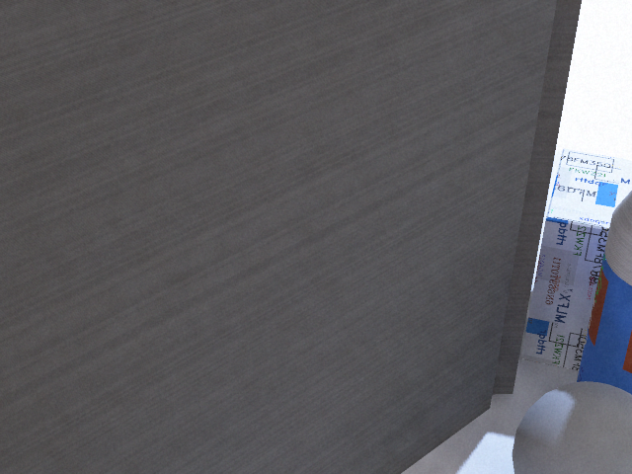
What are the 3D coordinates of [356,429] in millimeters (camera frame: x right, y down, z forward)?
(15, 70, 451)

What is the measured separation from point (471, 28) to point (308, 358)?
119mm

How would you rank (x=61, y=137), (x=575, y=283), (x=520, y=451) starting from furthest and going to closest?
(x=575, y=283), (x=520, y=451), (x=61, y=137)

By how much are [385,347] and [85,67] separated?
19.0cm

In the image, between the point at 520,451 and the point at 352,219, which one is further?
the point at 520,451

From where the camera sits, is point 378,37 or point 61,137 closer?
point 61,137

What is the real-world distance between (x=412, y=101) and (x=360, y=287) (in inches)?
2.59

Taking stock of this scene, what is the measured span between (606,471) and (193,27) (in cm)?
22.8

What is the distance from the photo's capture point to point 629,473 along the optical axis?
436 mm

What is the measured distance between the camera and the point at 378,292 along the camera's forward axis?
0.42 metres

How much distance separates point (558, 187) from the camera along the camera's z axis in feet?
1.76

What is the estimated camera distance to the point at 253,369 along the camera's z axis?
0.39 m

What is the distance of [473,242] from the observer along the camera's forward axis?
456 millimetres

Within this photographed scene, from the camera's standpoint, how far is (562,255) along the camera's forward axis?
1.711 ft

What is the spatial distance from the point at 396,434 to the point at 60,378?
0.18 metres

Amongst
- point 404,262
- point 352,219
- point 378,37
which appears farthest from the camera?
point 404,262

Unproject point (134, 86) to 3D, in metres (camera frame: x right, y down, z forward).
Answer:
(-0.044, -0.036, 0.300)

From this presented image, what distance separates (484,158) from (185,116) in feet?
0.49

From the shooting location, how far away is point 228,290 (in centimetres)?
36.1

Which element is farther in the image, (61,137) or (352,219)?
(352,219)

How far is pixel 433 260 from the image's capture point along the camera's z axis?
0.44 m

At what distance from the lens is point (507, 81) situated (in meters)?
0.42

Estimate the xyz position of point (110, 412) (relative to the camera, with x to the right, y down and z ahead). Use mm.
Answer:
(-57, 49, 345)
